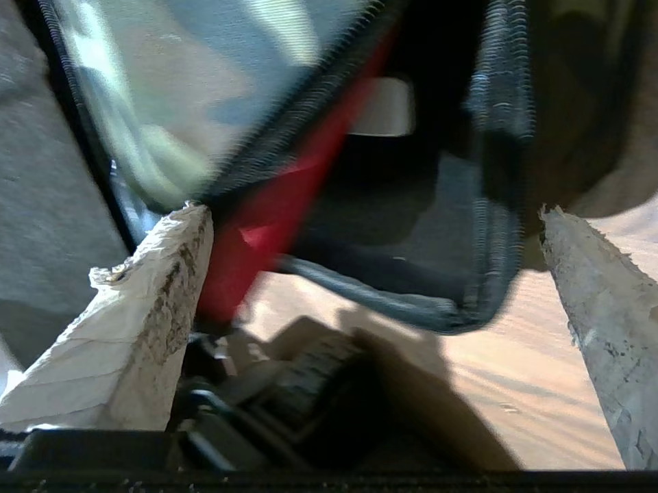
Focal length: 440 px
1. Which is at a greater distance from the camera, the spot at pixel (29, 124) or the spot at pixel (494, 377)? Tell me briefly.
The spot at pixel (29, 124), it's more distant.
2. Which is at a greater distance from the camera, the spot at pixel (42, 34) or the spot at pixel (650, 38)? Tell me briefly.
The spot at pixel (42, 34), it's more distant.
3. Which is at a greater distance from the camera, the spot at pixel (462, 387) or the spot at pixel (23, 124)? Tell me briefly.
The spot at pixel (23, 124), it's more distant.
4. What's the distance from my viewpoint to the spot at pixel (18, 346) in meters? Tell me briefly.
Around 0.699 metres.
